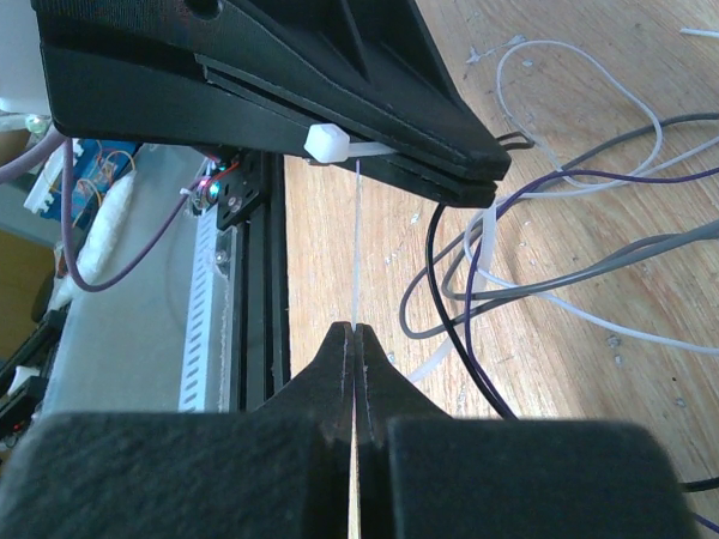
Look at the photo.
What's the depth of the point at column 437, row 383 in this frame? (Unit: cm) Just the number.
22.5

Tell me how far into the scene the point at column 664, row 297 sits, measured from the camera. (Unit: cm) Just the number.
17.0

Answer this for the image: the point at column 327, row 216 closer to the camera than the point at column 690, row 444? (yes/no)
No.

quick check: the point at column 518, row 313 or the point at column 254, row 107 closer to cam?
point at column 254, row 107

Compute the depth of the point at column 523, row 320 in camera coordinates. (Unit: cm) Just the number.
20.6

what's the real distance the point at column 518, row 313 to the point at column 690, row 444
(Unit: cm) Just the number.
8.1

